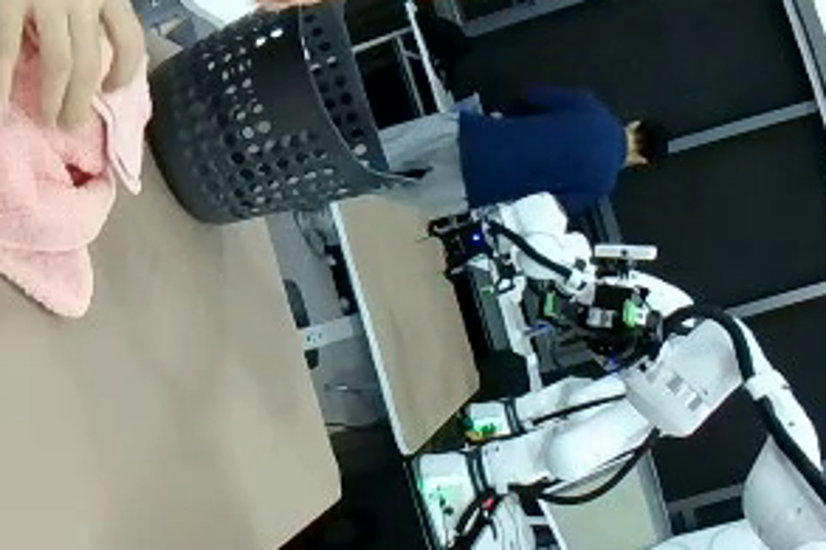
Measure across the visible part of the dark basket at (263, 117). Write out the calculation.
Real size ~ 20.2 cm
Edges: (232, 28), (293, 210)
Apparent size = sqrt((293 - 232)**2 + (210 - 28)**2) = 192 px
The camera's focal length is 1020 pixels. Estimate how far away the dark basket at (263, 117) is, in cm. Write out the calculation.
Distance from the camera = focal length * real size / apparent size = 1020 * 20.2 / 192 = 107.3 cm
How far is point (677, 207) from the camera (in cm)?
474.6
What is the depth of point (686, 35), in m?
4.608
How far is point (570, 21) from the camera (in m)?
4.743
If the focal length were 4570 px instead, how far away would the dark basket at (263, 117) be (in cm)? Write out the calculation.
Distance from the camera = focal length * real size / apparent size = 4570 * 20.2 / 192 = 480.8 cm
